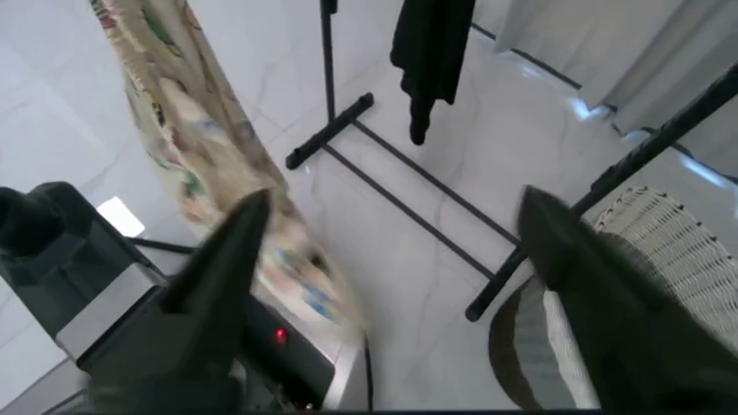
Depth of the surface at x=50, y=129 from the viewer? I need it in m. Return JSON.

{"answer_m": 1.22}

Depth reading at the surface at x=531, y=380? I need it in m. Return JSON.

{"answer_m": 0.79}

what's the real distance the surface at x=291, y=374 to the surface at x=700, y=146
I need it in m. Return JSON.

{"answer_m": 1.49}

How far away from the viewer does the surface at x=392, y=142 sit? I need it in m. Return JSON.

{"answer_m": 1.28}

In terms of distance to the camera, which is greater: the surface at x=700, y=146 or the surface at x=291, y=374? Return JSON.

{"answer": "surface at x=700, y=146"}

